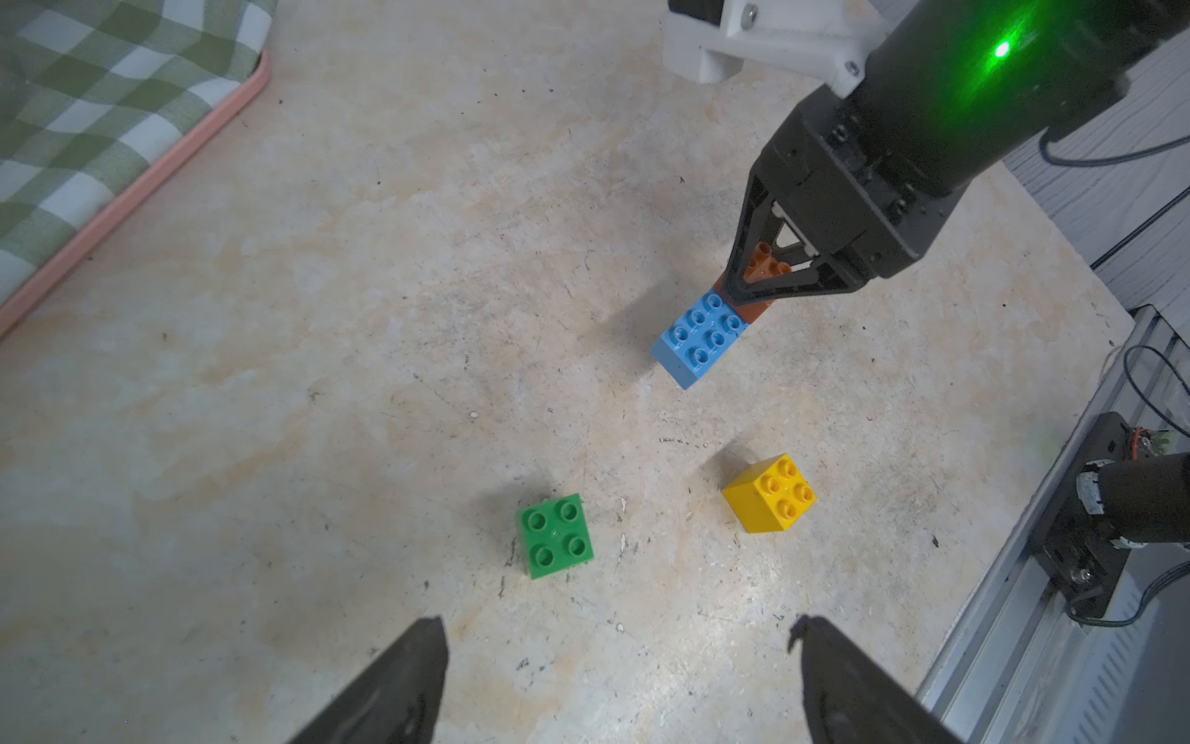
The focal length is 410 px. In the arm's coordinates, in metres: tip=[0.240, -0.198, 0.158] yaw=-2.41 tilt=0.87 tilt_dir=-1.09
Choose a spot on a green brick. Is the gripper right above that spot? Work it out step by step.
Green brick: at (555, 535)
Where the gripper would land: (535, 592)
Offset right in the picture ≈ 0.004 m
Offset up in the picture ≈ 0.025 m
Picture right, in the arm's axes = (cos(yaw), sin(yaw)) = (cos(-2.41), sin(-2.41)) = (-0.744, -0.668)
Picture up, in the arm's axes = (-sin(yaw), cos(yaw)) = (0.668, -0.744)
Move = offset right × picture right + offset up × picture up = 0.004 × (-0.744, -0.668) + 0.025 × (0.668, -0.744) = (0.014, -0.021) m
New position = tip + move = (0.240, -0.198) + (0.014, -0.021) = (0.254, -0.219) m
Distance to move = √(0.014² + (-0.021)²) = 0.025 m
Lined up (within 0.02 m)? 0.025 ≥ 0.02, so no
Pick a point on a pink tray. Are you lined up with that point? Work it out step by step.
Pink tray: at (188, 150)
Where the gripper would land: (535, 592)
Offset right in the picture ≈ -0.212 m
Offset up in the picture ≈ 0.221 m
Picture right, in the arm's axes = (cos(yaw), sin(yaw)) = (cos(-2.41), sin(-2.41)) = (-0.744, -0.668)
Picture up, in the arm's axes = (-sin(yaw), cos(yaw)) = (0.668, -0.744)
Move = offset right × picture right + offset up × picture up = -0.212 × (-0.744, -0.668) + 0.221 × (0.668, -0.744) = (0.305, -0.023) m
New position = tip + move = (0.240, -0.198) + (0.305, -0.023) = (0.545, -0.221) m
Distance to move = √(0.305² + (-0.023)²) = 0.306 m
Lined up (within 0.02 m)? 0.306 ≥ 0.02, so no
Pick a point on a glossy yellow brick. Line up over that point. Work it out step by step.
Glossy yellow brick: at (770, 494)
Where the gripper would land: (535, 592)
Offset right in the picture ≈ 0.128 m
Offset up in the picture ≈ 0.048 m
Picture right, in the arm's axes = (cos(yaw), sin(yaw)) = (cos(-2.41), sin(-2.41)) = (-0.744, -0.668)
Picture up, in the arm's axes = (-sin(yaw), cos(yaw)) = (0.668, -0.744)
Move = offset right × picture right + offset up × picture up = 0.128 × (-0.744, -0.668) + 0.048 × (0.668, -0.744) = (-0.063, -0.121) m
New position = tip + move = (0.240, -0.198) + (-0.063, -0.121) = (0.177, -0.319) m
Distance to move = √((-0.063)² + (-0.121)²) = 0.136 m
Lined up already (within 0.02 m)? 0.136 ≥ 0.02, so no
